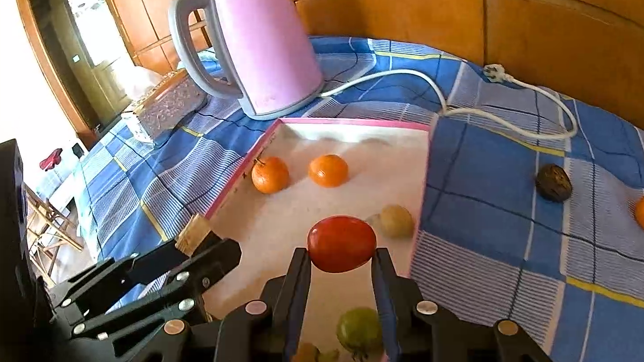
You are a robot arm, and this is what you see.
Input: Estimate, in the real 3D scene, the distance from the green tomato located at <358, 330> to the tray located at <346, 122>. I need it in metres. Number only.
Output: 0.223
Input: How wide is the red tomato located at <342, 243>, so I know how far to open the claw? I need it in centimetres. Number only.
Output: 3.0
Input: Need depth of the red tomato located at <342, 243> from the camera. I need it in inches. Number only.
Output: 4.5
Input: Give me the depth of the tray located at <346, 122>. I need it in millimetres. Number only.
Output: 306
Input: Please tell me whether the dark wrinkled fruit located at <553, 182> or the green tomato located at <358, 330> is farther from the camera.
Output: dark wrinkled fruit
